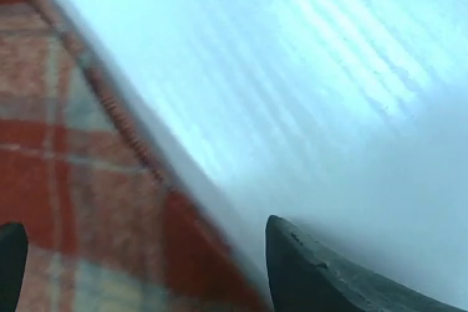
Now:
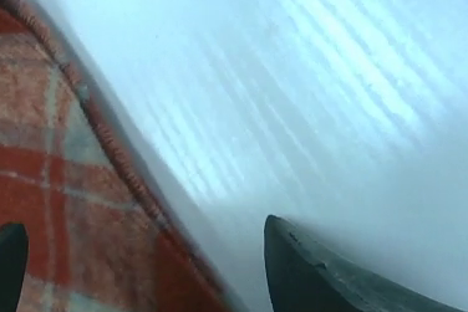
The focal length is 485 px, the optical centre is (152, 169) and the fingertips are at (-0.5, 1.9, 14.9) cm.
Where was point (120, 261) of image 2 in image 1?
[128, 225]
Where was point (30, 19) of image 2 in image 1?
out of view
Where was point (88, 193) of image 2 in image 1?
[93, 160]
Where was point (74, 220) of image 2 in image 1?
[79, 189]
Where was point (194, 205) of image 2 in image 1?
[199, 170]
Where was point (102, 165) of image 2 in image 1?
[106, 131]
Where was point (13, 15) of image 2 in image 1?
out of view
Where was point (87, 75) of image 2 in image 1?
[87, 44]
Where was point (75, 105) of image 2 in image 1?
[76, 73]
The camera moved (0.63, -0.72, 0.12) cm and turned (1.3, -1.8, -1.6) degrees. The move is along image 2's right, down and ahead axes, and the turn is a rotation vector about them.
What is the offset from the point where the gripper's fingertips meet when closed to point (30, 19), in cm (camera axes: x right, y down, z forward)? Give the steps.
Same point in image 1: out of view, so can't triangulate
Depth by eye ≈ 17.6 cm
Right of the camera = (x − centre x) × depth / focal length = (30 − 152) × 17.6 / 485 = -4.4 cm
Down from the camera = (y − centre y) × depth / focal length = (19 − 169) × 17.6 / 485 = -5.4 cm
Offset = (right, down, depth) − fingertips = (-4.4, -5.4, 17.6) − (-0.5, 1.9, 14.9) = (-3.9, -7.3, 2.7) cm
Between the fingers? no
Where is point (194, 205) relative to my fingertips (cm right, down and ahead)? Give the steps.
Same point in image 1: (199, 170)
Lens distortion: small
Without the rotation = (199, 170) rotated by (-1.3, 1.8, 1.6) degrees = (214, 183)
Shift in y = 183 − 205 = -22 px
Pixels from centre = 183 − 169 = 14 px
Depth = (focal length × move down − pixels from centre × move ahead) / shift = (485 × (-0.72) − 14 × 0.12) / (-22) = (-349.2 − 1.68) / (-22) = -350.88 / (-22) = 15.9 cm
Right of the camera = (x − centre x) × depth / focal length = (194 − 152) × 15.9 / 485 = 1.4 cm
Down from the camera = (y − centre y) × depth / focal length = (205 − 169) × 15.9 / 485 = 1.2 cm
Offset = (right, down, depth) − fingertips = (1.4, 1.2, 15.9) − (-0.5, 1.9, 14.9) = (1.9, -0.7, 1.0) cm
Between the fingers? maybe
